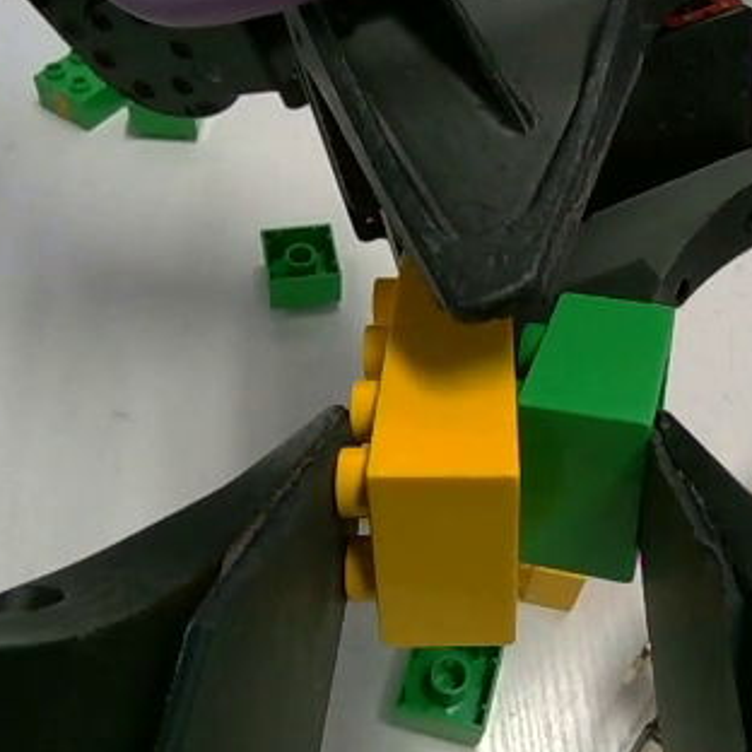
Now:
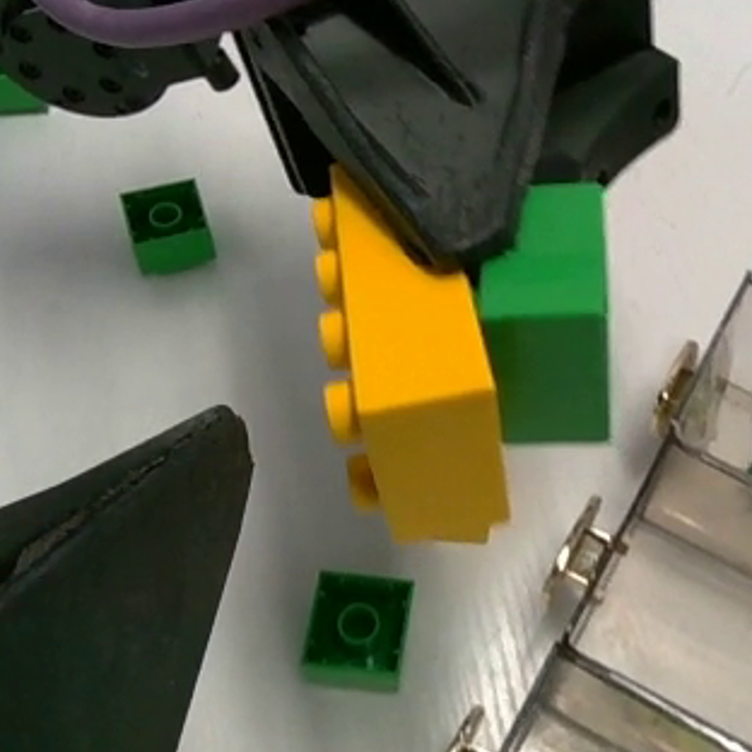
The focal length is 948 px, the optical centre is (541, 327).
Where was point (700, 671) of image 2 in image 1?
out of view
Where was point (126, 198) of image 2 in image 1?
[266, 235]
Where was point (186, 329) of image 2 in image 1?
[308, 367]
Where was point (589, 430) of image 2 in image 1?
moved
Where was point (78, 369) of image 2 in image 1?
[205, 393]
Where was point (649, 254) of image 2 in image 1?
[746, 350]
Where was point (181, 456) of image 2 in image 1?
on the gripper
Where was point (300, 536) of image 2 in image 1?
hidden
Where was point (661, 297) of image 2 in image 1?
out of view
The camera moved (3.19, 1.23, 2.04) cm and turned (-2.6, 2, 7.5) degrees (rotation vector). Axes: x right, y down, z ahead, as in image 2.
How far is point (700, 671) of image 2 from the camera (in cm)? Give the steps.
In image 1: out of view, so can't triangulate
Depth ≈ 32.7 cm
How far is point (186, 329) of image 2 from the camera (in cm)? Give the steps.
In image 1: (308, 367)
Lens distortion: small
Without the rotation = (308, 367) rotated by (2.6, -2, -7.5) degrees = (278, 357)
Disparity in x = 278 − 186 = 92 px
Pixels from centre = 278 − 541 = -263 px
Depth = (focal length × move right − pixels from centre × move ahead) ÷ disparity = (948 × 3.19 − (-263) × 2.04) ÷ 92 = (3024.12 − (-536.52)) ÷ 92 = 3560.64 ÷ 92 = 38.7 cm
